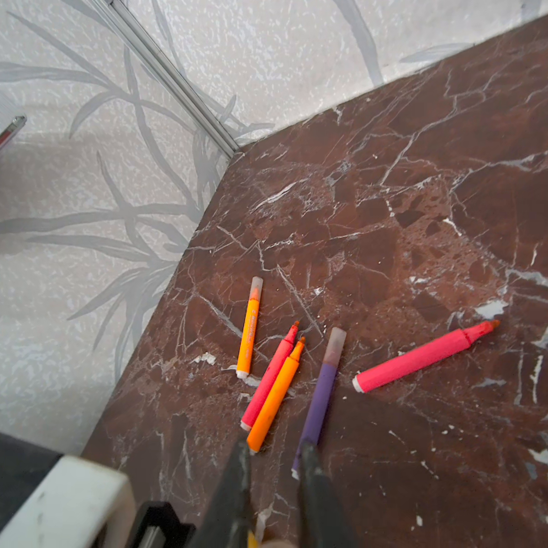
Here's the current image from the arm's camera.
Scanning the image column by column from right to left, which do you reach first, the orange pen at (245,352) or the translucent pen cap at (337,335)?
The translucent pen cap
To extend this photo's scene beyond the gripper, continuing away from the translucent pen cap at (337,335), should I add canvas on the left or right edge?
Left
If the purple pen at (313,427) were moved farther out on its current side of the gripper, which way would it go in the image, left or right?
Right
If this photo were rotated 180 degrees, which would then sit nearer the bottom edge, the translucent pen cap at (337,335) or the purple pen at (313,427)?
The translucent pen cap
